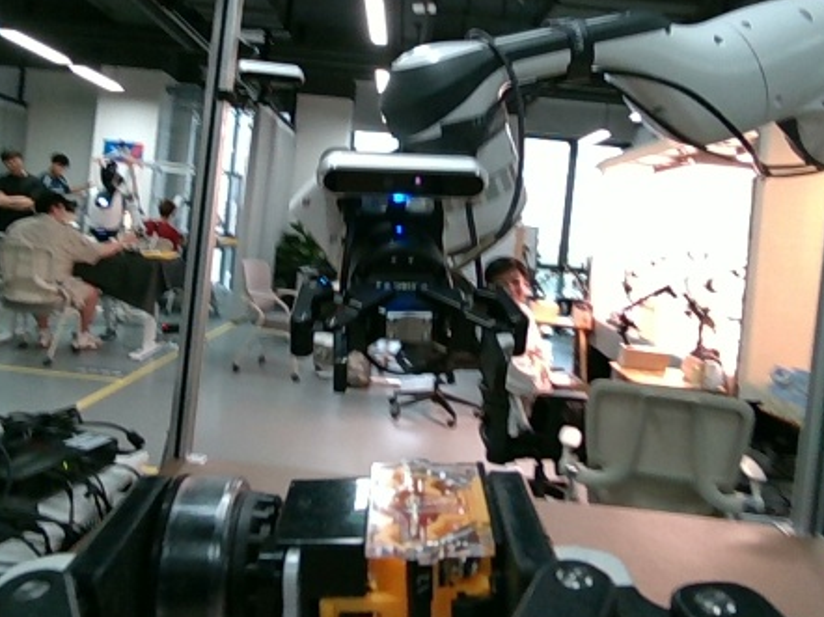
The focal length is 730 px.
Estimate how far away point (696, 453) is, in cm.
211.3
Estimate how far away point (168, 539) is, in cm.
13.4
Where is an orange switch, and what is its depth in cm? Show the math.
Location: (425, 554)
Edge pixels: (365, 541), (490, 591)
Span in pixels = √((490 - 365)² + (591 - 541)²) = 135 px
Actual span ≈ 2.4 cm
Distance from the camera = focal length × actual span / span in pixels = 730 × 2.4 / 135 = 13.0 cm
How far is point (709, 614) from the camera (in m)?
0.100
